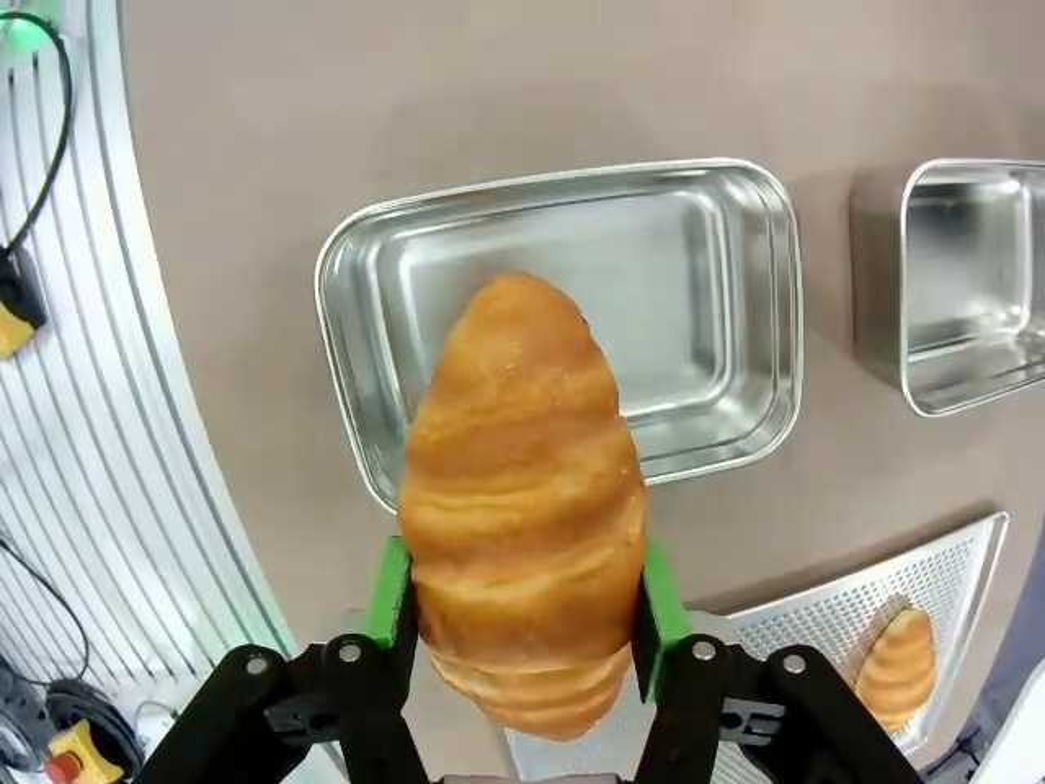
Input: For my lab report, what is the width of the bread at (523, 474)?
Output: About 0.052 m.
